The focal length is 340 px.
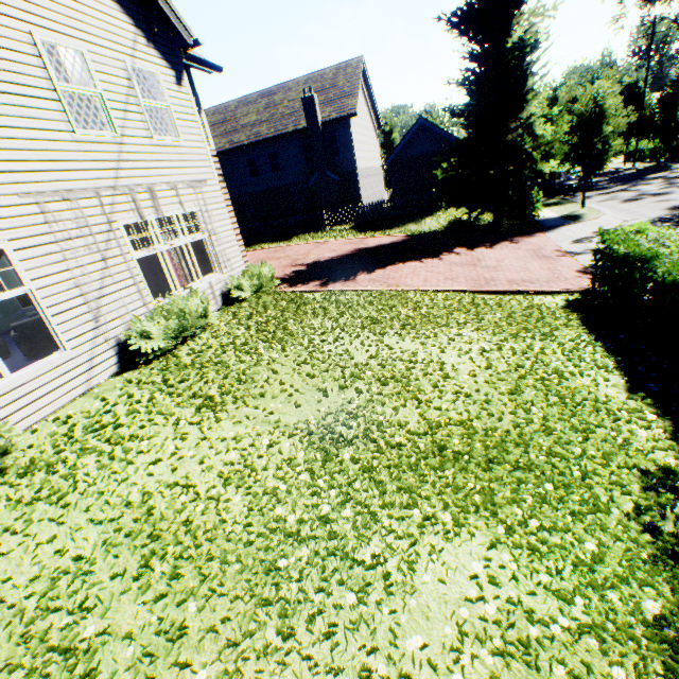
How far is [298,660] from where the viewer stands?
111 inches

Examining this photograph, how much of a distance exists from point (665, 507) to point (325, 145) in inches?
1080

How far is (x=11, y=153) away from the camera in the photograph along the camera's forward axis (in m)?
5.59

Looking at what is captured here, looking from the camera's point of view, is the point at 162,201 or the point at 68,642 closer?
the point at 68,642

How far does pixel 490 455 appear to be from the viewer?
14.6ft

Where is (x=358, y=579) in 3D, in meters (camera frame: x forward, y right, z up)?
(3.30, 0.18, -2.33)

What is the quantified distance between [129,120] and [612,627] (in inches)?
442

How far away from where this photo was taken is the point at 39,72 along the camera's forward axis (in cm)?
604

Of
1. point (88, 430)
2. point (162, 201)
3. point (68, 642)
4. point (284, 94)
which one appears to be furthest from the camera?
point (284, 94)

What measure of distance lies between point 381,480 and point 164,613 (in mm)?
2549

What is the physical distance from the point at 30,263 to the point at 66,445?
320 centimetres

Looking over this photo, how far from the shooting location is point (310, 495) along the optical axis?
417 centimetres

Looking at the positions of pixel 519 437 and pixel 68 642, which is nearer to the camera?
pixel 68 642

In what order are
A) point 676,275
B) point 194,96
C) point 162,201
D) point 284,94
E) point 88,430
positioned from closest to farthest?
1. point 88,430
2. point 676,275
3. point 162,201
4. point 194,96
5. point 284,94

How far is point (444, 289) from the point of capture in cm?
1074

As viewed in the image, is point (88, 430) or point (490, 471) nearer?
point (490, 471)

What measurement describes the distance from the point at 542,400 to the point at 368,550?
12.3 feet

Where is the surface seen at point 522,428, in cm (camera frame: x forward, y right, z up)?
(495, 267, -129)

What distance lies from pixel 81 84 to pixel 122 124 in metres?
4.58

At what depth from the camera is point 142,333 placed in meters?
7.32

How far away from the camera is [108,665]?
9.40 feet

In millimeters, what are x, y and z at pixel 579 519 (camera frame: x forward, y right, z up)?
(3672, 2599, -1945)

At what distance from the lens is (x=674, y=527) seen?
3.53 m
